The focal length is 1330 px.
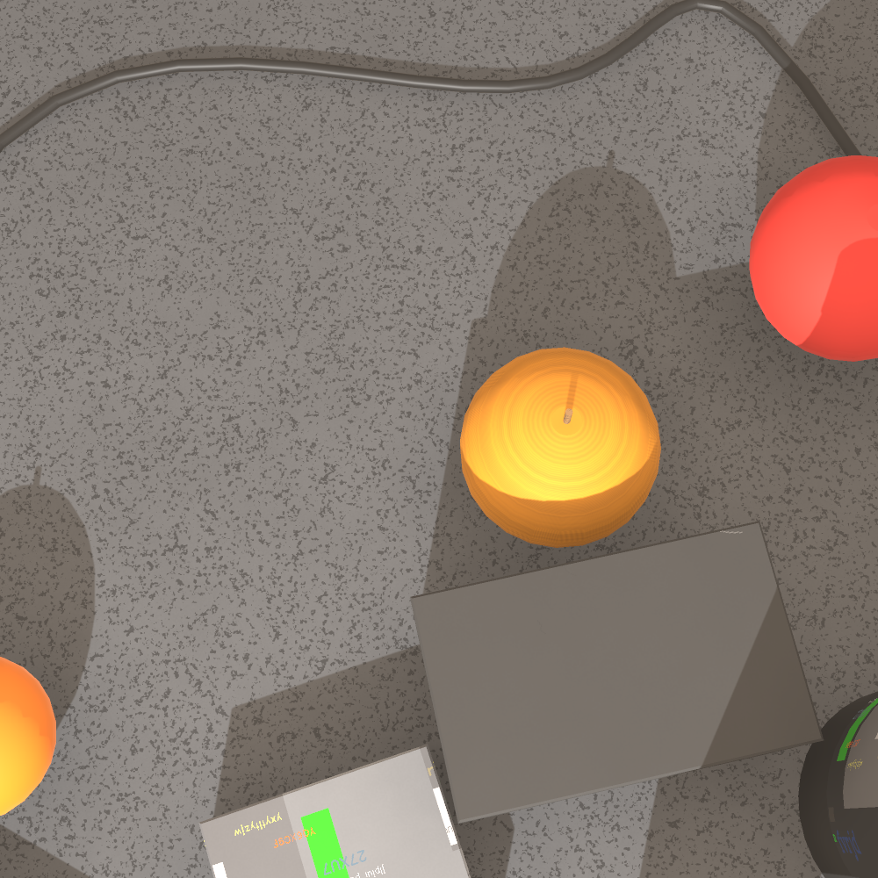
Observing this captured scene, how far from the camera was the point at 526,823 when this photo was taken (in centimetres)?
49.6

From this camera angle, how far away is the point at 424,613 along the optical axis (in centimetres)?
44.2

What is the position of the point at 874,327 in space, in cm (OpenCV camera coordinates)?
(16.1, -4.1, 49.2)

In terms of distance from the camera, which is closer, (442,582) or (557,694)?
(557,694)

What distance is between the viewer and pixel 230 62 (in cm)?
58.2

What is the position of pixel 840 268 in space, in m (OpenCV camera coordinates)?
(0.146, -0.062, 0.484)

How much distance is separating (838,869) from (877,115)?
315 millimetres

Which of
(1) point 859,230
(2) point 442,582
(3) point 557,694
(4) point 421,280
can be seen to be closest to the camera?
(3) point 557,694

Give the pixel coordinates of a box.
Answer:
(612, 671)

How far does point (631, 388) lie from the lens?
1.585ft

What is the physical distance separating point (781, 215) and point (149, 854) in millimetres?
336

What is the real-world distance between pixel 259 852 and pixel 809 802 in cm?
19.8

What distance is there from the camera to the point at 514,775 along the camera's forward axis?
1.402 feet

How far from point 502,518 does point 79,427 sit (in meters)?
0.182

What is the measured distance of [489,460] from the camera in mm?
476

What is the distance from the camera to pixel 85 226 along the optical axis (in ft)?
1.858

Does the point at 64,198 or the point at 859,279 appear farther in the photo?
the point at 64,198

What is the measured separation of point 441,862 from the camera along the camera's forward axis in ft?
1.527
